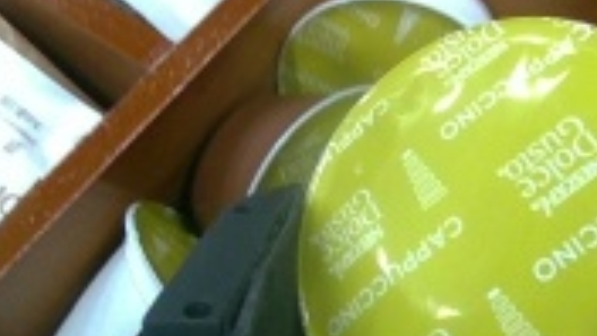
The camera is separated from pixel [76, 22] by 14.7 cm.
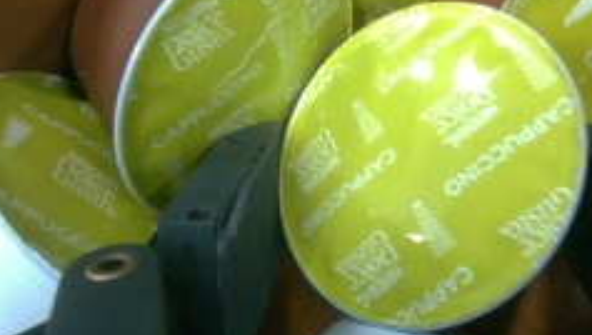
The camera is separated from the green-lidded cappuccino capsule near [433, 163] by 7.1 cm.
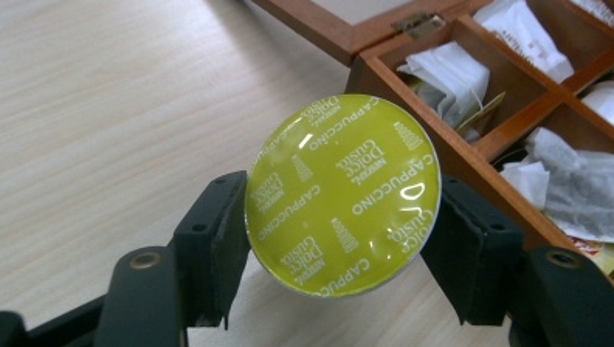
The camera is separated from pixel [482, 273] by 7.1 cm.
